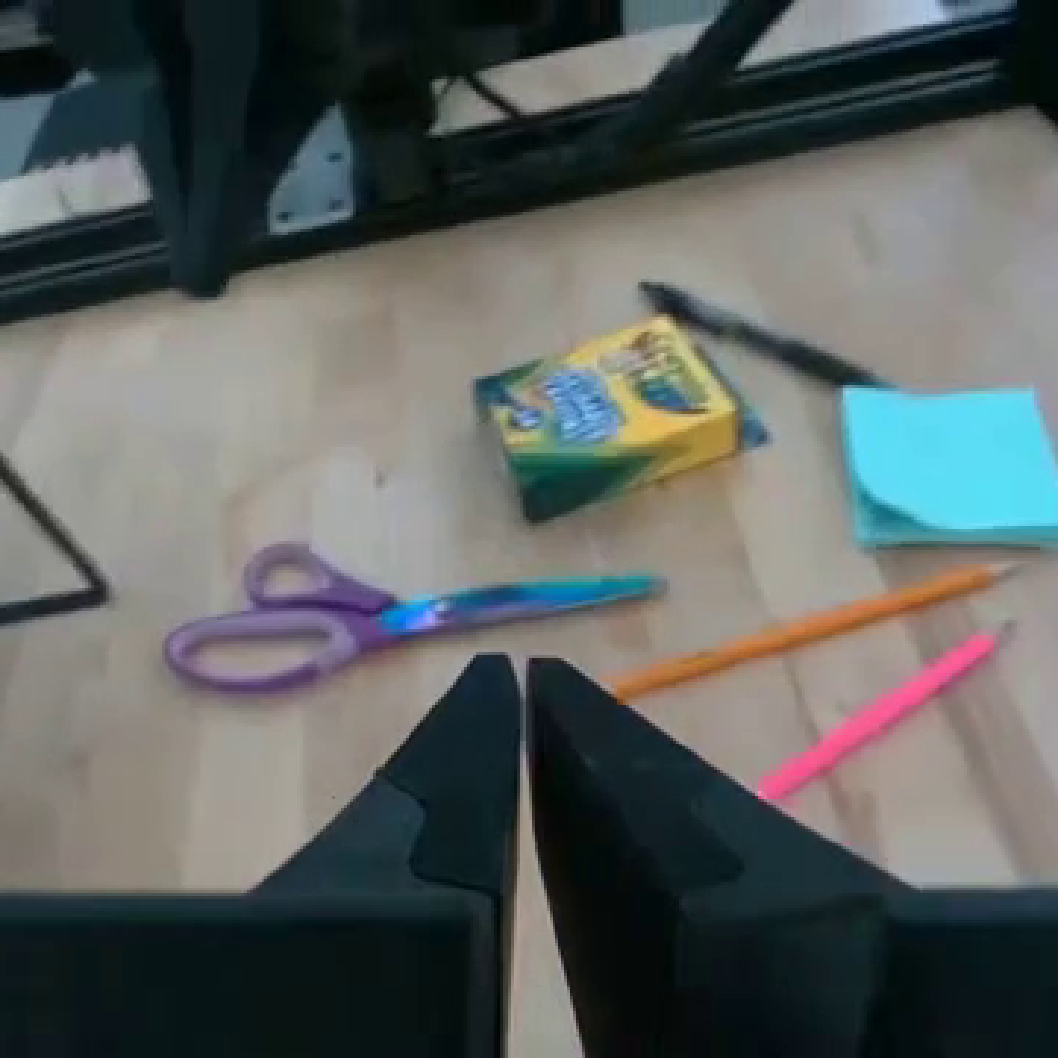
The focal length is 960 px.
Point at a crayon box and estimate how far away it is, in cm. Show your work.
Location: (615, 412)
Edge pixels: (503, 452), (719, 376)
Span in pixels = √((719 - 503)² + (452 - 376)²) = 229 px
Actual span ≈ 10.1 cm
Distance from the camera = focal length × actual span / span in pixels = 960 × 10.1 / 229 = 42.3 cm
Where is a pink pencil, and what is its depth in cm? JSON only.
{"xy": [909, 695], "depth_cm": 33.8}
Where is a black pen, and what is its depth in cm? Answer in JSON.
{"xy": [674, 304], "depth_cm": 48.7}
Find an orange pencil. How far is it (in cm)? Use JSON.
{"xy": [936, 589], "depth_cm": 36.0}
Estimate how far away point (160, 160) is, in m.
0.247
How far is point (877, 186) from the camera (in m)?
0.515
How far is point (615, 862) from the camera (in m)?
0.072
